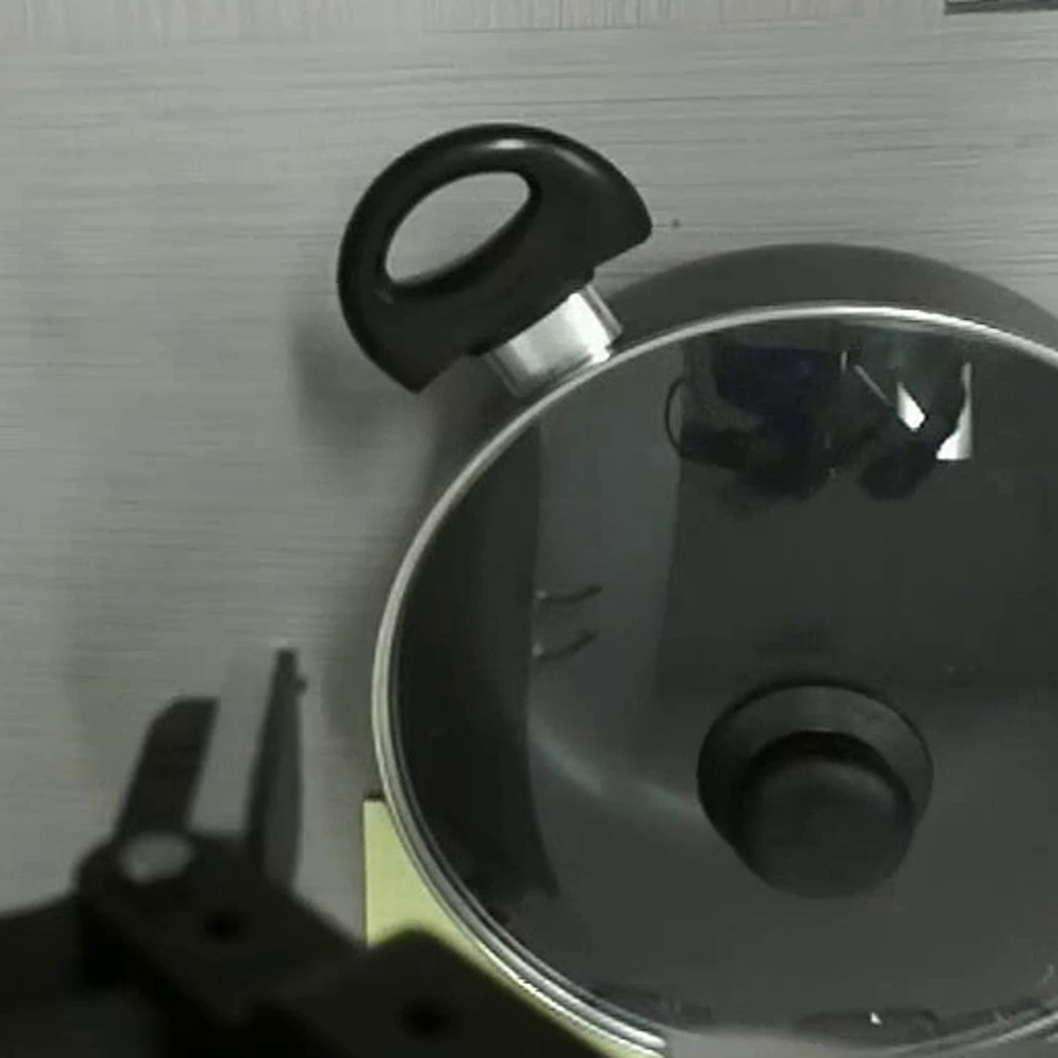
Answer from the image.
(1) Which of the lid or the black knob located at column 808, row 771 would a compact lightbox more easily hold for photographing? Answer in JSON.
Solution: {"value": "the black knob"}
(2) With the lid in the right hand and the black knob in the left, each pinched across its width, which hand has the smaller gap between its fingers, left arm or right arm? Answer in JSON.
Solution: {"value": "left arm"}
